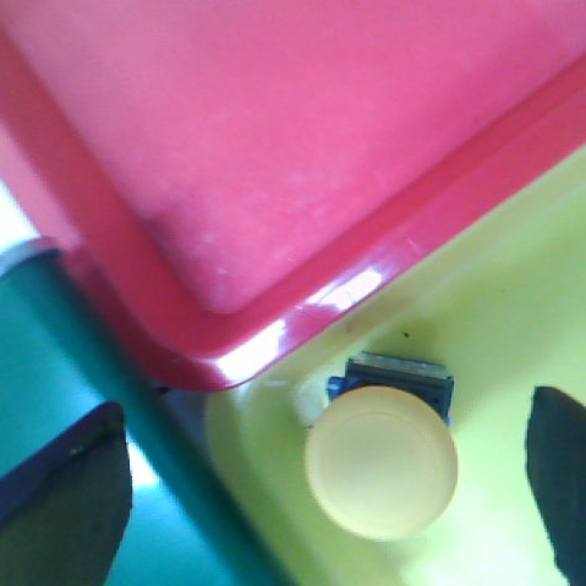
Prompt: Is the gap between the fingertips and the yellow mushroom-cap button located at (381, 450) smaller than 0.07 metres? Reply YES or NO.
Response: YES

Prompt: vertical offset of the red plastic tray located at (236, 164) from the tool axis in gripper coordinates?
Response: 0.031 metres up

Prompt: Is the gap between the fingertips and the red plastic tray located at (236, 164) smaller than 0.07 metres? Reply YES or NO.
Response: NO

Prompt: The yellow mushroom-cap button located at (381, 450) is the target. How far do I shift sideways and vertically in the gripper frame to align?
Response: 0.012 metres right / 0.024 metres down

